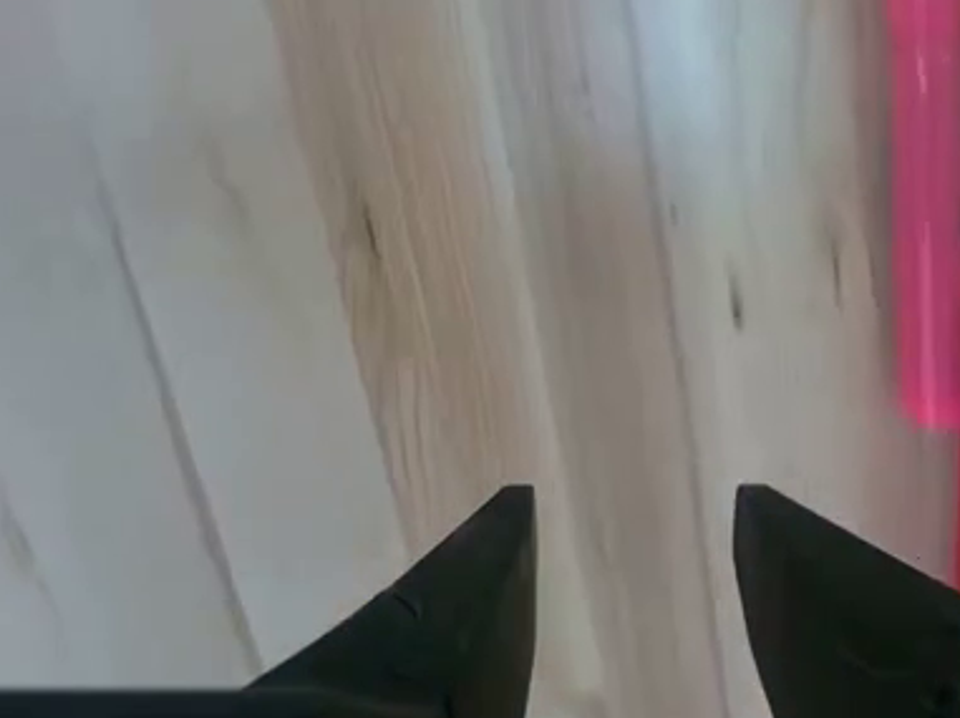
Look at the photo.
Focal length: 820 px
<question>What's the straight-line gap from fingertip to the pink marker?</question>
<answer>12 cm</answer>
